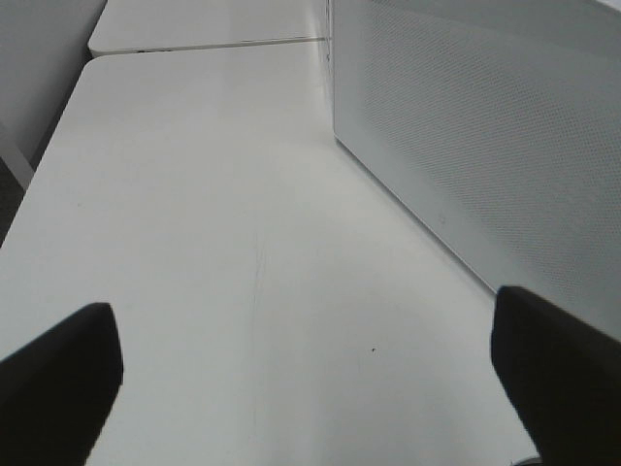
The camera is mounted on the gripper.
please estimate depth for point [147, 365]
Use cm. 39.3 cm
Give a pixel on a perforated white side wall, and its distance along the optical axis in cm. [486, 127], 33.3 cm
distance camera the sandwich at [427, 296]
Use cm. The camera can't see the sandwich from here.
